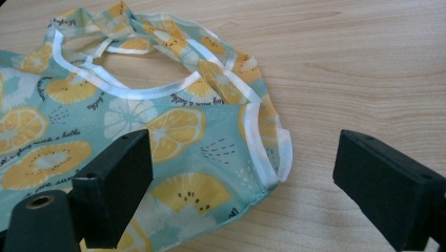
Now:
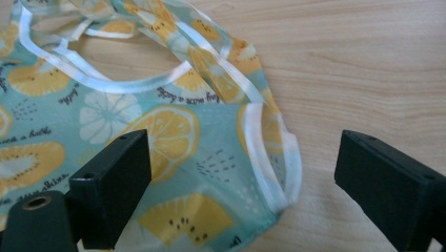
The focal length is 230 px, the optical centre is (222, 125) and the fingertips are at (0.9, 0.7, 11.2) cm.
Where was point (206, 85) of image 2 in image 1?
[213, 91]
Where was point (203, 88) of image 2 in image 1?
[210, 94]
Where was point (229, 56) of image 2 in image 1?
[234, 67]
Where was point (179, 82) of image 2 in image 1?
[189, 89]
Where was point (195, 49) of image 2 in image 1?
[203, 62]
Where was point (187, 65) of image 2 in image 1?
[197, 75]
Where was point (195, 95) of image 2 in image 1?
[203, 99]
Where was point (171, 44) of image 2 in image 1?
[183, 58]
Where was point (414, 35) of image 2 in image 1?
[399, 45]
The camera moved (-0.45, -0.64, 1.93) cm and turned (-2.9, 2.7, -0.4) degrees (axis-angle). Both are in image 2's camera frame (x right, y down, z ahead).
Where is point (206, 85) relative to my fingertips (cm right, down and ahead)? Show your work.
In image 1: (213, 91)
Lens distortion: small
Corrected for the turn = (213, 91) rotated by (2.9, -2.7, 0.4) degrees = (202, 79)
Parallax in y = 79 - 85 = -6 px, too small to triangulate
Depth: about 15.2 cm
Right of the camera = (x - centre x) * depth / focal length = (206 - 222) * 15.2 / 230 = -1.1 cm
Down from the camera = (y - centre y) * depth / focal length = (85 - 125) * 15.2 / 230 = -2.6 cm
Offset = (right, down, depth) - fingertips = (-1.1, -2.6, 15.2) - (0.9, 0.7, 11.2) = (-2.0, -3.3, 4.0) cm
Is that point where the fingertips would close? no
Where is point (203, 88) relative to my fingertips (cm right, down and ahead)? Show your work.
In image 1: (210, 94)
Lens distortion: small
Corrected for the turn = (210, 94) rotated by (2.9, -2.7, 0.4) degrees = (199, 82)
Parallax in y = 82 - 88 = -6 px, too small to triangulate
Depth: about 15.2 cm
Right of the camera = (x - centre x) * depth / focal length = (203 - 222) * 15.2 / 230 = -1.3 cm
Down from the camera = (y - centre y) * depth / focal length = (88 - 125) * 15.2 / 230 = -2.4 cm
Offset = (right, down, depth) - fingertips = (-1.3, -2.4, 15.2) - (0.9, 0.7, 11.2) = (-2.2, -3.1, 4.0) cm
Is that point where the fingertips would close? no
